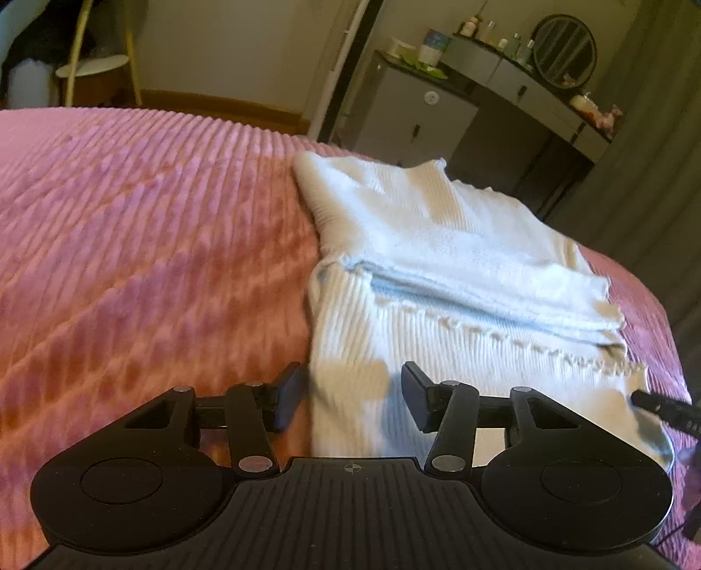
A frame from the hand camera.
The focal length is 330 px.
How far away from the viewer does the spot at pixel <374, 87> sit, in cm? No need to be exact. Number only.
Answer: 103
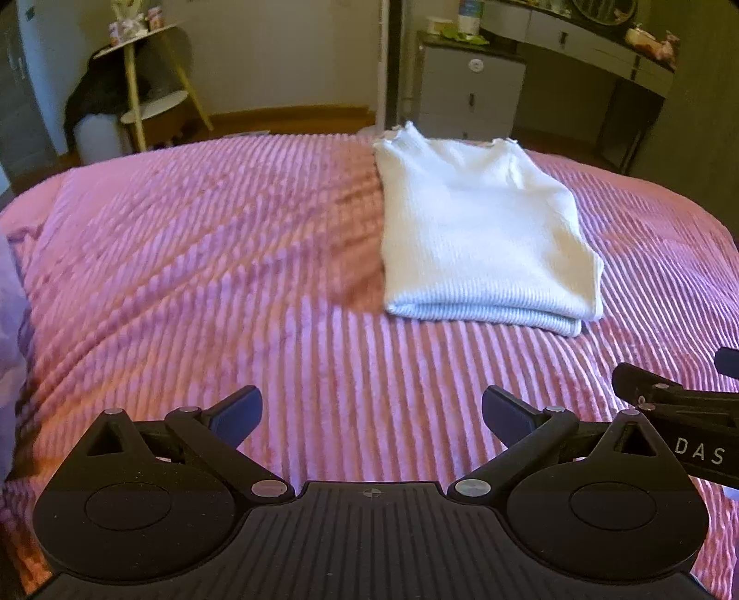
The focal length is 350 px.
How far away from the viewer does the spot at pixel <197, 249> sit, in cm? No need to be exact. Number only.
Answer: 30
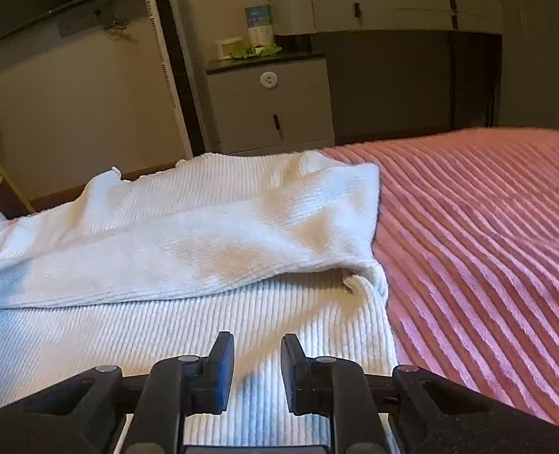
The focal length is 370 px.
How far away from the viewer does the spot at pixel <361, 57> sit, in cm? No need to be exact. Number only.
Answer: 153
